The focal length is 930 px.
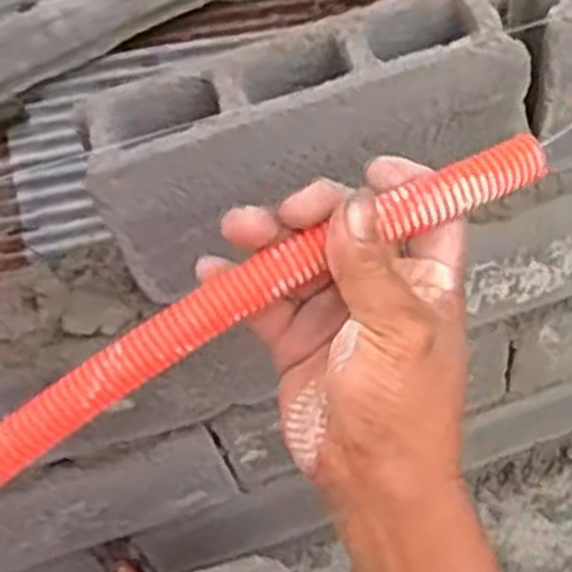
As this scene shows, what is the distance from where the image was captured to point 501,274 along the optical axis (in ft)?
3.48

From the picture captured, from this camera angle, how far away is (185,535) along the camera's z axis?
1435 mm

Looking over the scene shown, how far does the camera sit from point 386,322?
0.34 metres

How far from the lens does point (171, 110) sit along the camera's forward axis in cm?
84.9

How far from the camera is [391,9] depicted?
854 millimetres

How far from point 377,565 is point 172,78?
575 mm

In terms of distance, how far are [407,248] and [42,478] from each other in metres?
0.87

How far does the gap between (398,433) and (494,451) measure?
46.93 inches

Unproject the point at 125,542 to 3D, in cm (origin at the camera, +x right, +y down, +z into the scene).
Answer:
(-23.0, 37.2, 135.4)

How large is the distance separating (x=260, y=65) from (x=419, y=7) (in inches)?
6.07

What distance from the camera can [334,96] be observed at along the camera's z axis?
0.79 meters

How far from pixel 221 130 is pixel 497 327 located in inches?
20.50

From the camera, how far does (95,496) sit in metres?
1.20

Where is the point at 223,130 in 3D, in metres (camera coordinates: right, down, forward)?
(-0.049, -0.126, 0.786)

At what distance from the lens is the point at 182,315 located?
375 millimetres

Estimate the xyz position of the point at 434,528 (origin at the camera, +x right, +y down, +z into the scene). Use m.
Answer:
(0.057, 0.092, 0.343)

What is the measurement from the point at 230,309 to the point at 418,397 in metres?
0.09

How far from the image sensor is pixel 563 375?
1328 millimetres
